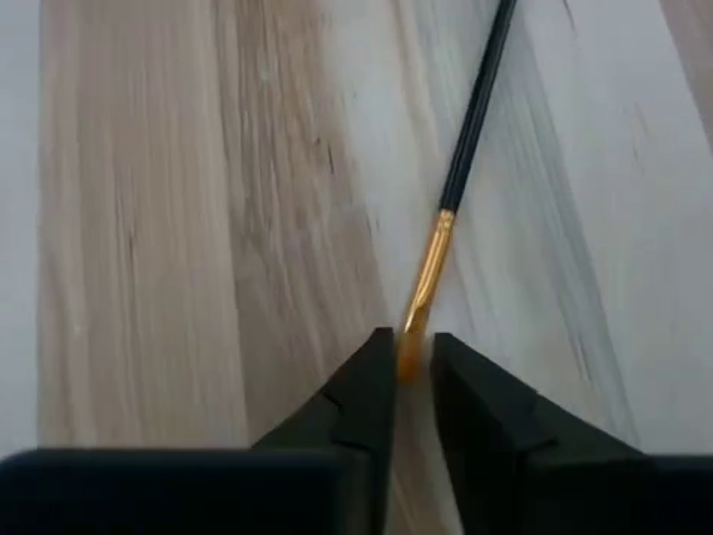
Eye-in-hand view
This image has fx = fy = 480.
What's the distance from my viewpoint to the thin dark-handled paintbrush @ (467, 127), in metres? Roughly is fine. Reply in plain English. Judging by eye, the thin dark-handled paintbrush @ (467, 127) is 0.10 m from the camera.
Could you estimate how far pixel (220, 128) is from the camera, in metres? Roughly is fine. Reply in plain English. The scene depth at pixel (220, 128) is 0.10 m.
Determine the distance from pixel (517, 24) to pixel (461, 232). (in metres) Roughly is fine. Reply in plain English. Pixel (517, 24) and pixel (461, 232) are 0.06 m apart.
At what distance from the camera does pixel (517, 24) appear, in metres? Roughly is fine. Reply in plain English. The camera sees pixel (517, 24) at a depth of 0.11 m.
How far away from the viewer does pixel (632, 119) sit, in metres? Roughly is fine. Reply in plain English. The depth of pixel (632, 119) is 0.11 m.
